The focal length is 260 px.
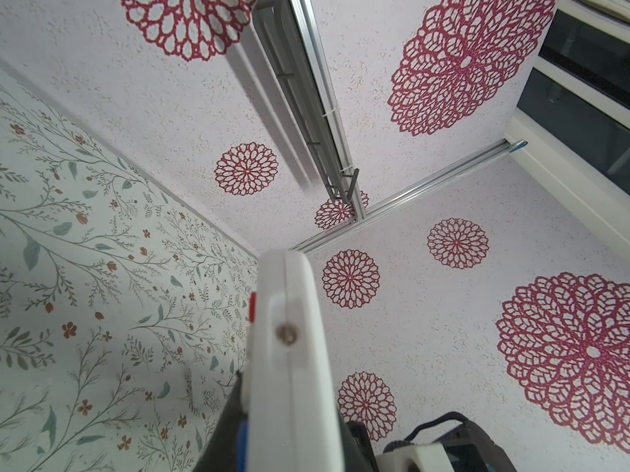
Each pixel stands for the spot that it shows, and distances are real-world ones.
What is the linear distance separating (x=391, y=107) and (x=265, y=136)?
32.6 cm

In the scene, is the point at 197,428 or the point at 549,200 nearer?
the point at 197,428

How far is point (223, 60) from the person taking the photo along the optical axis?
1.513 ft

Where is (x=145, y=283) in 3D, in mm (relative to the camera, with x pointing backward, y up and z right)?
(-402, -72, -279)

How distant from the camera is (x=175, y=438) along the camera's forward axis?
1.120 ft

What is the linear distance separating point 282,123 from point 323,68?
148 millimetres

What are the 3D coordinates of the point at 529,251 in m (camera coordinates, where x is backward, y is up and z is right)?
(-0.875, -0.043, 0.628)

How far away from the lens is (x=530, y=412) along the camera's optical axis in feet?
2.43

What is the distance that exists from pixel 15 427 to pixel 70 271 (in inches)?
6.13

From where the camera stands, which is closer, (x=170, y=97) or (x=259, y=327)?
(x=259, y=327)

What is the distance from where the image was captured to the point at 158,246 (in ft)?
1.53

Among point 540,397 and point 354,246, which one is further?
point 354,246

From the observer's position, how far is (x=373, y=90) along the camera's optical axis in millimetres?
632

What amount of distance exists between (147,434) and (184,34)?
0.55 metres

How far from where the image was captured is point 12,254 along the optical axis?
24.1 centimetres

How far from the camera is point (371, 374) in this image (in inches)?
33.84

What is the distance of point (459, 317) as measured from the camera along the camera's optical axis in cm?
85.8

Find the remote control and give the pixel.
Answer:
[291, 368]
